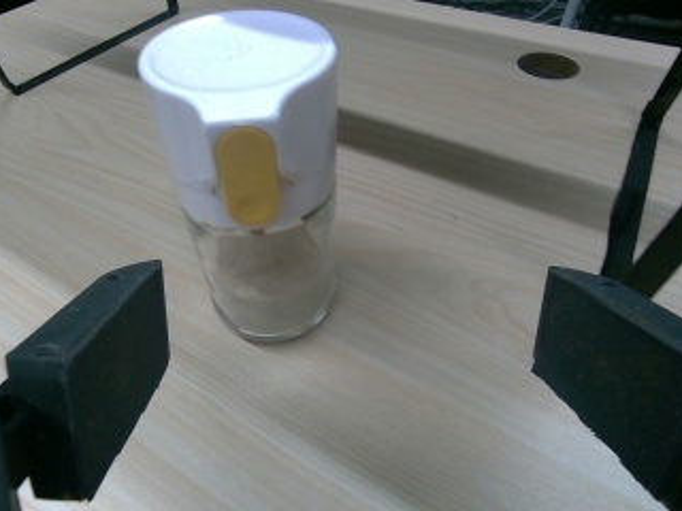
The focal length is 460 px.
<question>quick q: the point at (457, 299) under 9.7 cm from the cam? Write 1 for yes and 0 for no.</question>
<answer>0</answer>
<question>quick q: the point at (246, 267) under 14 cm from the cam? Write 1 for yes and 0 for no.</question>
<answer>0</answer>
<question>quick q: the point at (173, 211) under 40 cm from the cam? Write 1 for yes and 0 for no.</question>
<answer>1</answer>
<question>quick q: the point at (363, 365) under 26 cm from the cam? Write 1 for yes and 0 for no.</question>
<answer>1</answer>
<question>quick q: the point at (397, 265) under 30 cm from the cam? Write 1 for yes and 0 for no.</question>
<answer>1</answer>
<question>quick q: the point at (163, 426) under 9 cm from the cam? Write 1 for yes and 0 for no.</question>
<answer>0</answer>
